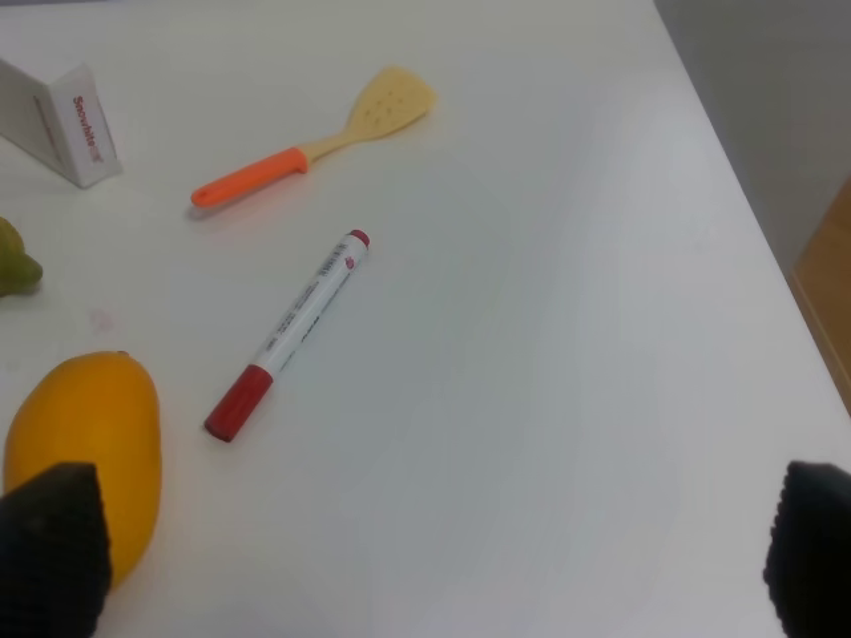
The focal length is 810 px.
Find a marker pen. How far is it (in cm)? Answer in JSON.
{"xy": [289, 332], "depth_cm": 41.8}
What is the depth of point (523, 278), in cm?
46.7
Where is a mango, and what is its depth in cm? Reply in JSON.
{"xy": [83, 445], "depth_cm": 33.3}
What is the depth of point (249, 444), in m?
0.390
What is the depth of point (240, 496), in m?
0.374
